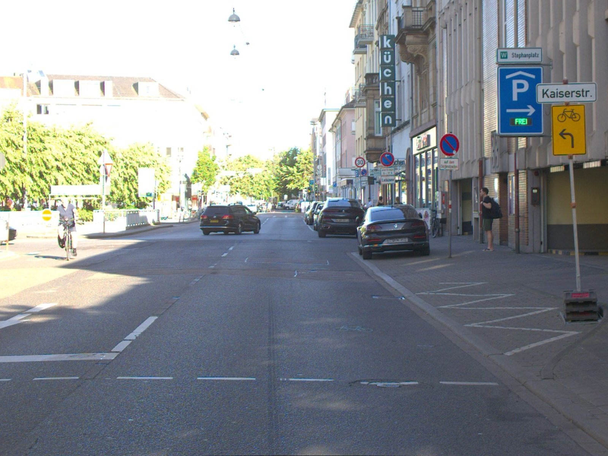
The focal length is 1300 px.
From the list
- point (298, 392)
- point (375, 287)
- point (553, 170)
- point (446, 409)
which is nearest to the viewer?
point (446, 409)

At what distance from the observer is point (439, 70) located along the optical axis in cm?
5495

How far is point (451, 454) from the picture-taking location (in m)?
8.11

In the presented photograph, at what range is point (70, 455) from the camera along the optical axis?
26.1 ft

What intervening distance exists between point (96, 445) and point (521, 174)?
28479 mm

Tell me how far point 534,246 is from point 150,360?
2278 centimetres

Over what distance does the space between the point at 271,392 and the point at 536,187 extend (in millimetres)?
24010

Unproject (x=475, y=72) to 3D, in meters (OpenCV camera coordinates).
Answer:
(5.80, -5.22, 43.98)

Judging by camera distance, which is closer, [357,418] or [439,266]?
[357,418]

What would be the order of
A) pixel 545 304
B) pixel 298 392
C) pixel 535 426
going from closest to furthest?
pixel 535 426 < pixel 298 392 < pixel 545 304

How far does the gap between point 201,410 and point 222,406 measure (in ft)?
0.66

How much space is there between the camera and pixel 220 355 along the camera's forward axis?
510 inches

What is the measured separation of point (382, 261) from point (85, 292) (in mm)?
12451

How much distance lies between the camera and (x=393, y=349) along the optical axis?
1393cm

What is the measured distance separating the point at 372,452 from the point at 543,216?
2594 centimetres

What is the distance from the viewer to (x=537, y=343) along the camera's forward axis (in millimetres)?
14288

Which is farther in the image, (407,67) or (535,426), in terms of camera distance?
(407,67)

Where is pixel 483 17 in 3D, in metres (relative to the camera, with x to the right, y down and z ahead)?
(5.88, -6.85, 42.61)

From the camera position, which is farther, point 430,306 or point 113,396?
point 430,306

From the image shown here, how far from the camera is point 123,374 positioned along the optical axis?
37.8ft

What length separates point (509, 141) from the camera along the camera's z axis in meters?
36.4

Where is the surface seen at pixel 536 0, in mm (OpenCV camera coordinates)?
(5942, -5757, 33230)

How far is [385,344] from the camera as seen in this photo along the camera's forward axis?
571 inches
